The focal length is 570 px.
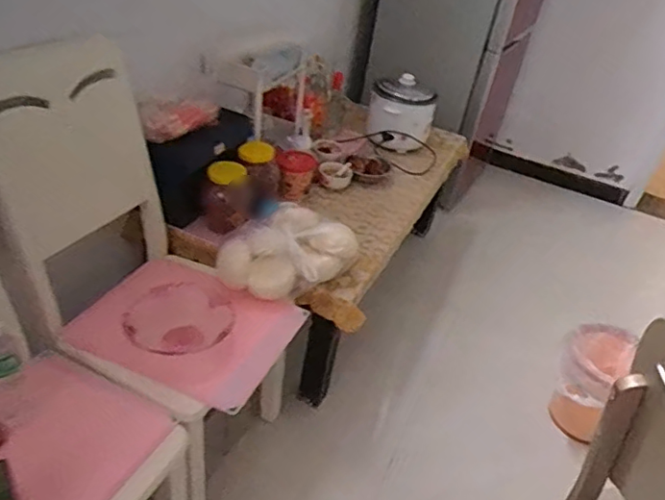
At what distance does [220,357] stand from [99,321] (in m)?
0.264

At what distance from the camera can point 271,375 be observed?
148.0cm

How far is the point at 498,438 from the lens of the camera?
1.637 meters

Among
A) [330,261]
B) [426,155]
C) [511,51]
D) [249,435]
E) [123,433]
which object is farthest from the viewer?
[511,51]

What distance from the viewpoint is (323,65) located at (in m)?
1.855

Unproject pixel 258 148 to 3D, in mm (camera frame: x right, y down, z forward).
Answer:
(-202, -279, 1565)

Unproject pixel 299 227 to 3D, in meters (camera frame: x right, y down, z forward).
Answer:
(-0.081, -0.055, 1.390)

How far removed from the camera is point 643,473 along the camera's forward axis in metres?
0.980

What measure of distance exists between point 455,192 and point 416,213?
0.920m

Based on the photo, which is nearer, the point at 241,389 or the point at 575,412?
the point at 241,389

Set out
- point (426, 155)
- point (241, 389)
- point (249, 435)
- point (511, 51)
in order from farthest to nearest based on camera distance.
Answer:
1. point (511, 51)
2. point (426, 155)
3. point (249, 435)
4. point (241, 389)

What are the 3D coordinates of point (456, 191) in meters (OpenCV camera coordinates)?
(0.548, -0.256, 2.509)

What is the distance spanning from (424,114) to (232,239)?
89.8 cm

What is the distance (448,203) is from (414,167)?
22.18 inches

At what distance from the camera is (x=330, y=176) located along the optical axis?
1747mm

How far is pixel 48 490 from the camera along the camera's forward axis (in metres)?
0.933

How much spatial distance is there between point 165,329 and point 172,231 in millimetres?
299

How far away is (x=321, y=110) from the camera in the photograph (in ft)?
6.221

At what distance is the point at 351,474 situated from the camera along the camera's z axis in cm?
158.0

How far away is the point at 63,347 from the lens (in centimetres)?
110.0

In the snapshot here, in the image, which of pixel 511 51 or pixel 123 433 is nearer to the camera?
pixel 123 433

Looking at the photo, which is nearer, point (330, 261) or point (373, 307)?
point (330, 261)

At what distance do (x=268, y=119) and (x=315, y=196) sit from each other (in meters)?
0.259
